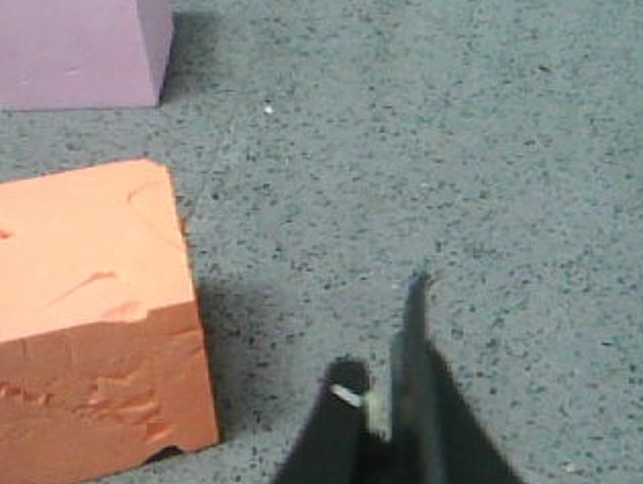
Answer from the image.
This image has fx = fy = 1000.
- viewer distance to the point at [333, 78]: 418 mm
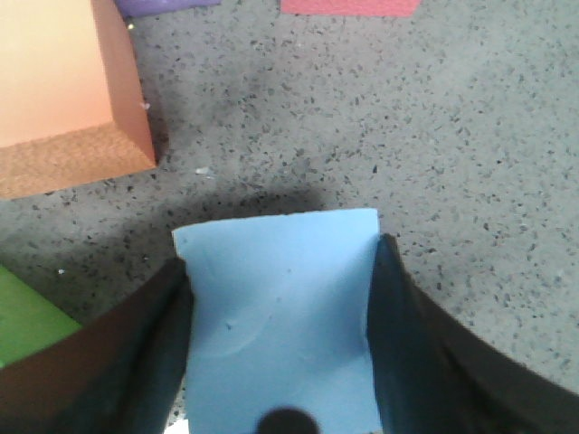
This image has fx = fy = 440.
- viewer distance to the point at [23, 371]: 67 mm
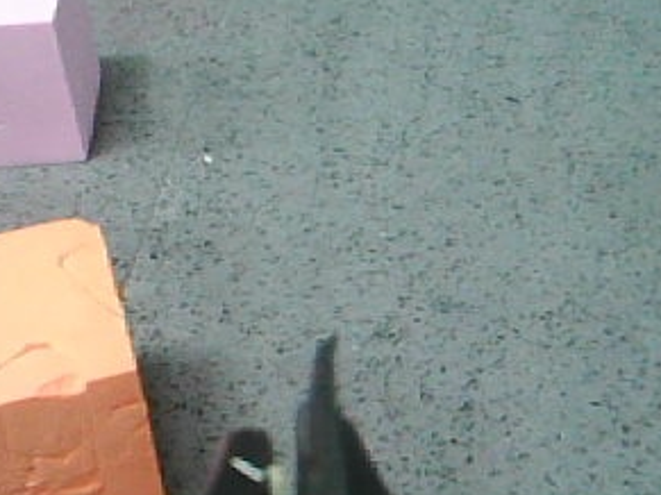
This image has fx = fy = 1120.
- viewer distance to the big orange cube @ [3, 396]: 242 mm
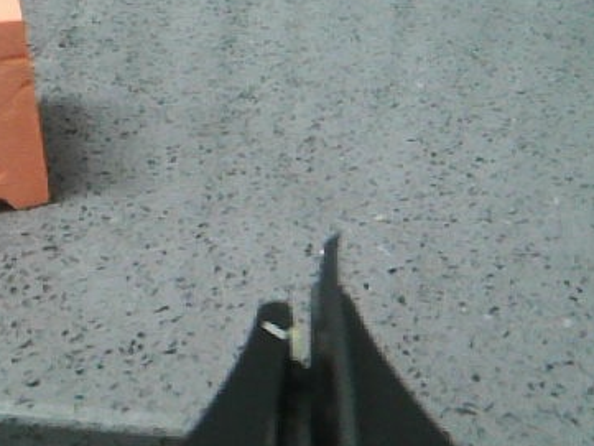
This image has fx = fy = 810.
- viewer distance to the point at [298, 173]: 257 mm
